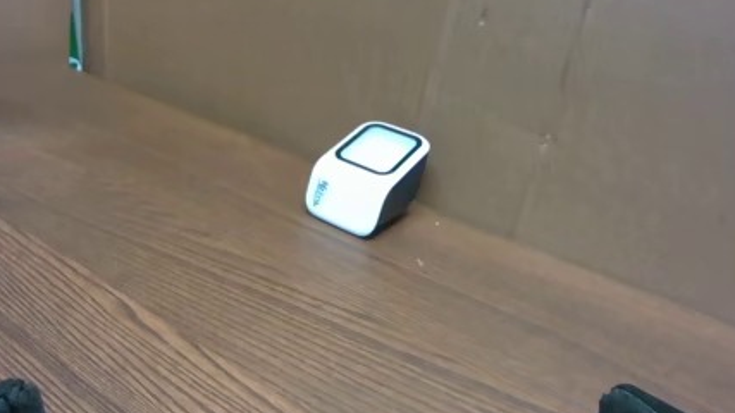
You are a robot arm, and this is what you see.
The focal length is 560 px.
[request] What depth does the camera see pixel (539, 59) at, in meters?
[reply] It's 0.585 meters away.
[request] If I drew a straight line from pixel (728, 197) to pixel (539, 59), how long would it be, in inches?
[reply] 8.6 inches or so.
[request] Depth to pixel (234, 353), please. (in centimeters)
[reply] Its depth is about 37.9 centimeters.
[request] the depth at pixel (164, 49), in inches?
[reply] Roughly 35.3 inches.
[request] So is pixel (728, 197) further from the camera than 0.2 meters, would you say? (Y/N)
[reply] Y.
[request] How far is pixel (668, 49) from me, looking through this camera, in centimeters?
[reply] I'd estimate 52.7 centimeters.
